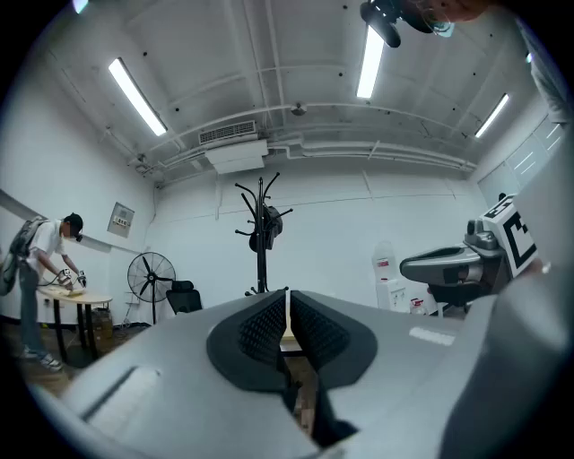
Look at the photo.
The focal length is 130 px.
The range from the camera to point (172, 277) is 1.6 metres.
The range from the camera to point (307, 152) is 1.8 metres.
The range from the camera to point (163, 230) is 2.0 metres.
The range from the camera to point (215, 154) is 1.7 metres.
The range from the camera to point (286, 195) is 2.1 metres.
